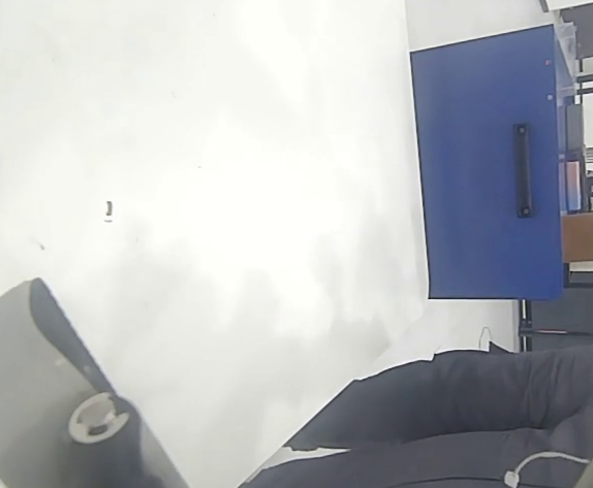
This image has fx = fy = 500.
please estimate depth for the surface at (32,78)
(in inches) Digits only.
10.3

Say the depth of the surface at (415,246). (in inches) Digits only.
27.8

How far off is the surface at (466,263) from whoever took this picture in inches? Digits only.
29.1

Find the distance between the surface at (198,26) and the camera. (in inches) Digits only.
14.2

